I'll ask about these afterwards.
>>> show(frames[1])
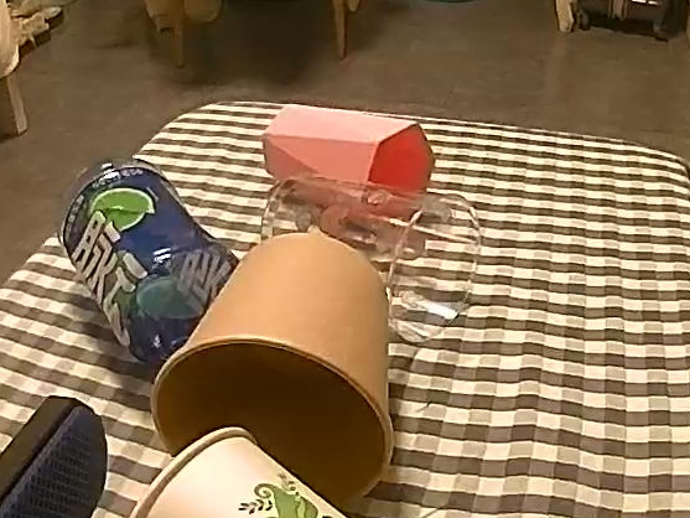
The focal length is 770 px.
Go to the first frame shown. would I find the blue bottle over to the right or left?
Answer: left
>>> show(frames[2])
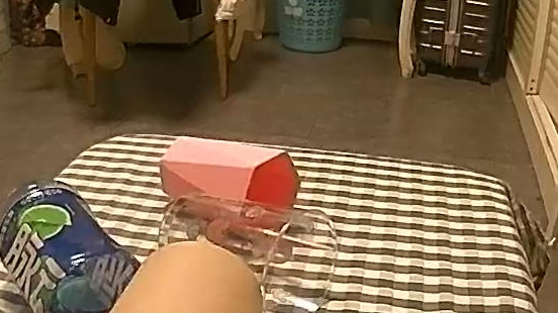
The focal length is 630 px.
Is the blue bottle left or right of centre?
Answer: left
